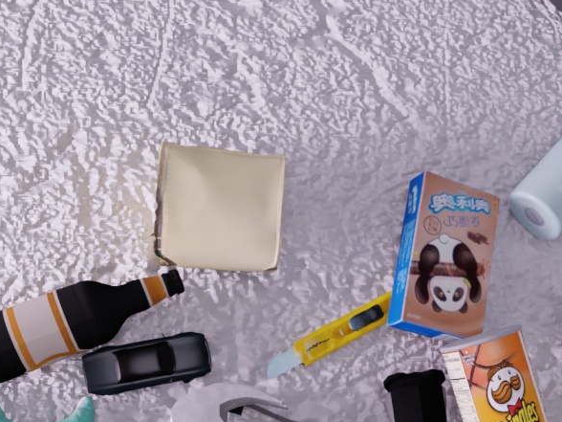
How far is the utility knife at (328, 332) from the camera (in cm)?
83.2
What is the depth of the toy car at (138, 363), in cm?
78.5
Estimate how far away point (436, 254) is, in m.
0.82
